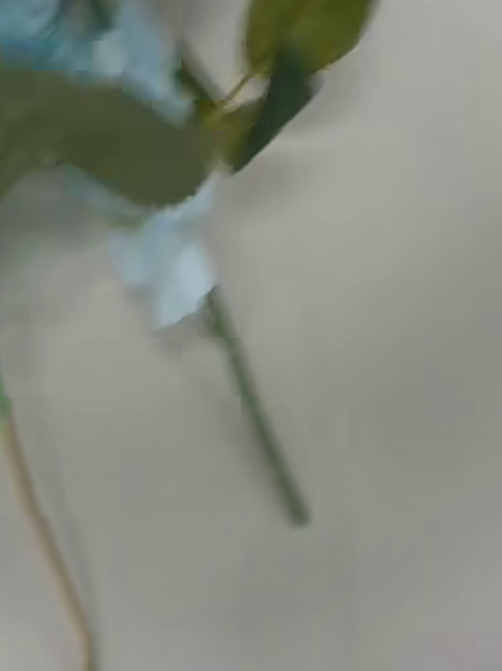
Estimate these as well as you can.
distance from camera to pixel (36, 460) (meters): 0.28
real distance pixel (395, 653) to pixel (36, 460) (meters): 0.21
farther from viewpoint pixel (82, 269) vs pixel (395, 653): pixel (395, 653)
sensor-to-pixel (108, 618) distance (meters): 0.31
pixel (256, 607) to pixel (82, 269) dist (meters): 0.17
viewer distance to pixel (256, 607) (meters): 0.34
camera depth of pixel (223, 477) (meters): 0.32
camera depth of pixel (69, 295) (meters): 0.27
